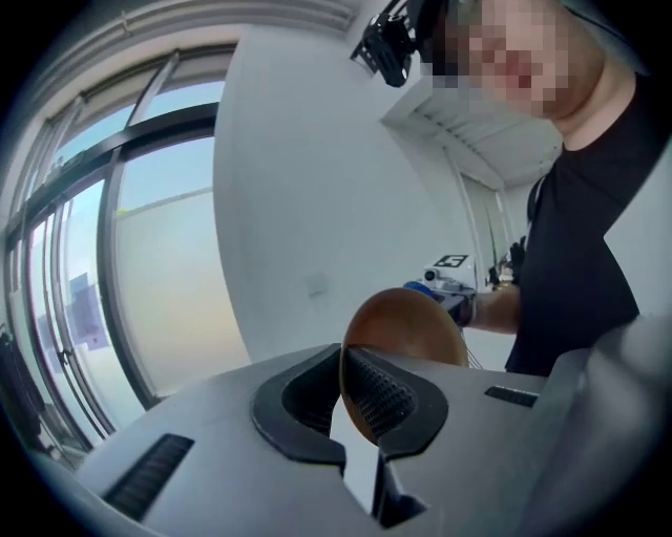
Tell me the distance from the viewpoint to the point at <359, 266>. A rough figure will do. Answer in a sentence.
The point at <359, 266> has a depth from the camera of 828 millimeters.
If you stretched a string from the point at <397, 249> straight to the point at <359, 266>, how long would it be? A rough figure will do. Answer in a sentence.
The 3D distance between the point at <397, 249> and the point at <359, 266> comes to 307 millimeters.
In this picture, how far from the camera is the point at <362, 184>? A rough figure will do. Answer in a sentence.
The depth of the point at <362, 184> is 887 millimeters.
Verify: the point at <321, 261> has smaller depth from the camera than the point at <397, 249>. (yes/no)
Yes
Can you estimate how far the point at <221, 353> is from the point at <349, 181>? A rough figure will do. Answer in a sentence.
The estimated distance from the point at <221, 353> to the point at <349, 181> is 1285 millimeters.
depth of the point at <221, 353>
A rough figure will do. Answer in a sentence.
By my estimate, the point at <221, 353> is 763 millimeters from the camera.
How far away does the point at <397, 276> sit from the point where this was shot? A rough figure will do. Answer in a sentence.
The scene depth at the point at <397, 276> is 934 millimeters.
